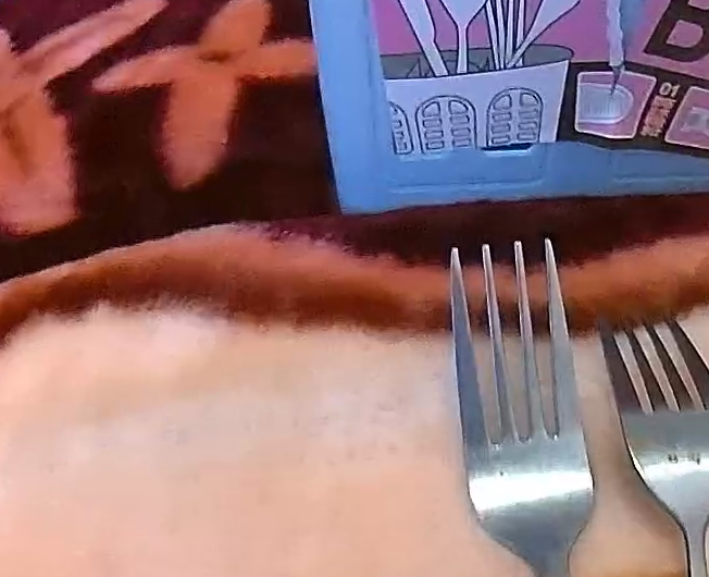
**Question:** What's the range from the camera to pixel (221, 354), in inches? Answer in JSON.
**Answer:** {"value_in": 6.1}

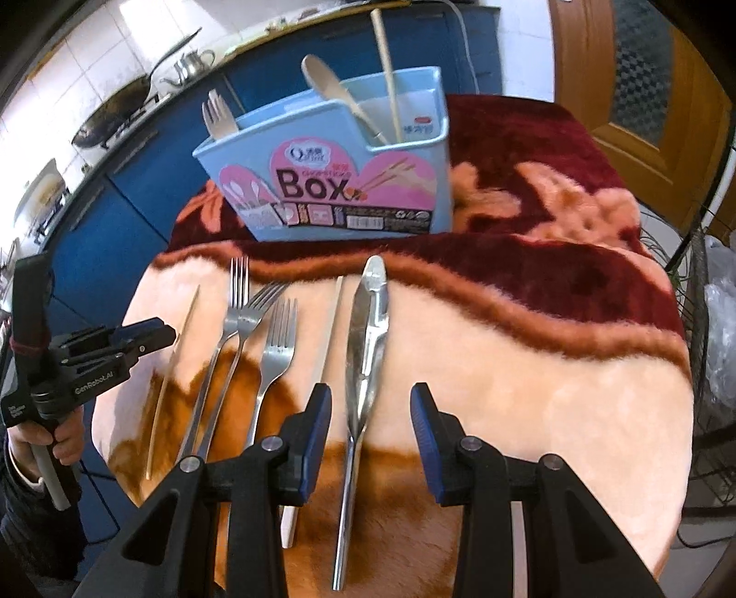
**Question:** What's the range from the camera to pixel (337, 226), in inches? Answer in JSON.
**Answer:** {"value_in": 8.1}

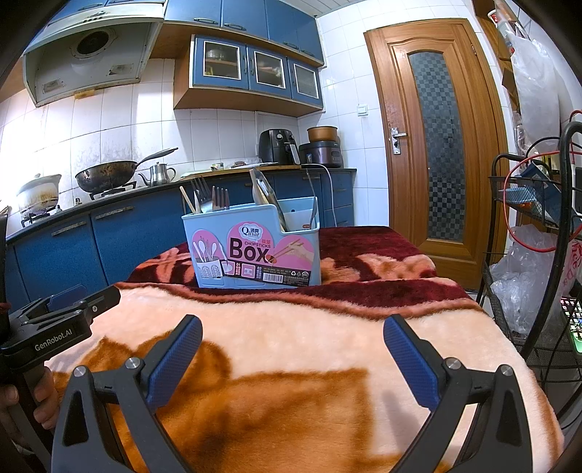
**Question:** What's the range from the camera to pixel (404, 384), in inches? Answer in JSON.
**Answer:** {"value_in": 4.8}

